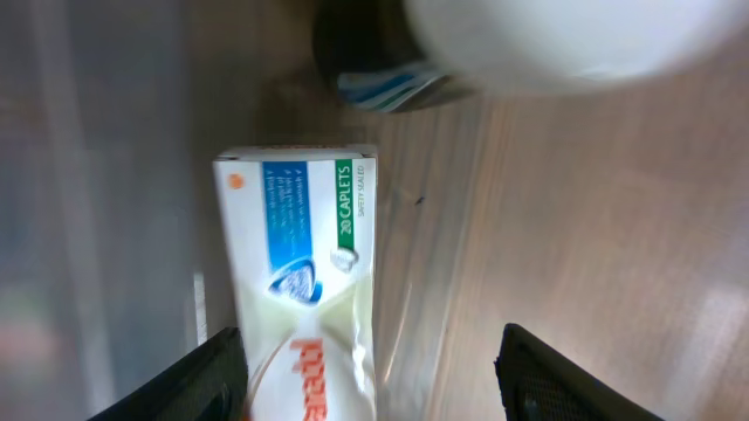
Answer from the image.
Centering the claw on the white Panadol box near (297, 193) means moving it 2.4 centimetres left and 2.4 centimetres up.
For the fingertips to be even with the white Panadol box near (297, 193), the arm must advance 4.0 centimetres.
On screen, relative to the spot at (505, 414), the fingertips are higher.
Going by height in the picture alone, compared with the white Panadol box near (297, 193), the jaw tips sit lower.
